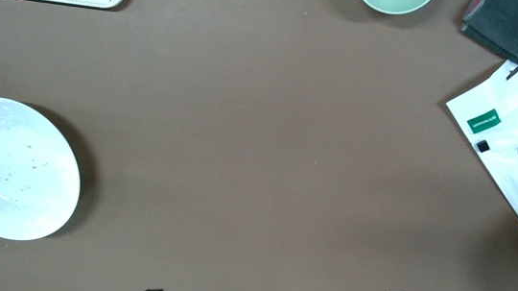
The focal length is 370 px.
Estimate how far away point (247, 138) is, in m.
0.56
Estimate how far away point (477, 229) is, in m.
0.58
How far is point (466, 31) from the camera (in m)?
0.51
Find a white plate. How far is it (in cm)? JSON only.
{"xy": [35, 174], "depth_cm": 58.6}
